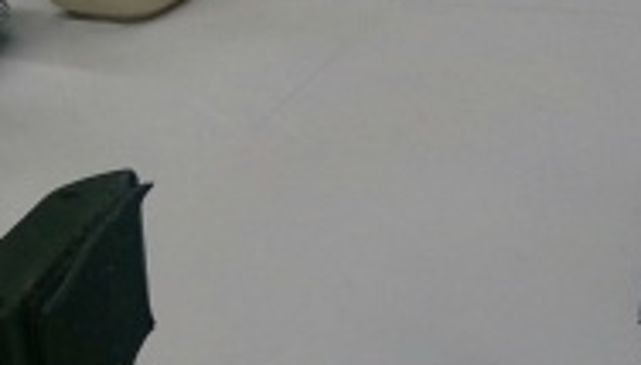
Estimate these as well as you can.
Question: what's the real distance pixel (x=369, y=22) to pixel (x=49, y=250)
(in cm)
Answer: approximately 29.1 centimeters

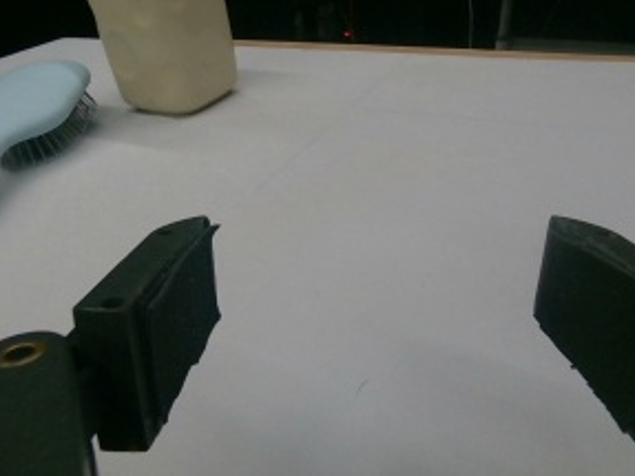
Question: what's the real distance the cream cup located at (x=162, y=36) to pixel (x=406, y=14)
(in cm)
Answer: approximately 161.4 centimeters

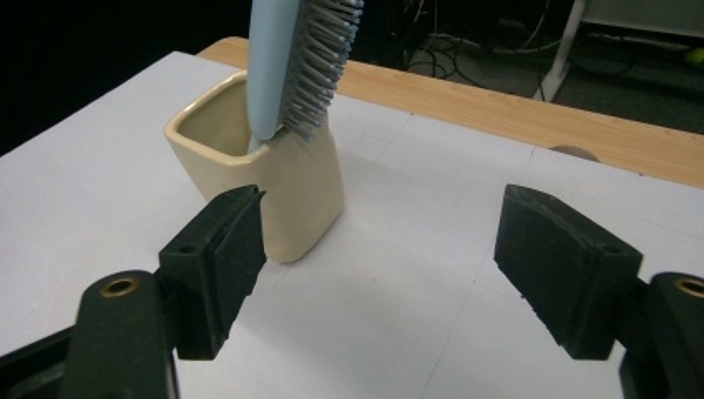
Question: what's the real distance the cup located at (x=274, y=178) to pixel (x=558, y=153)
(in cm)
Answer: approximately 24.9 centimeters

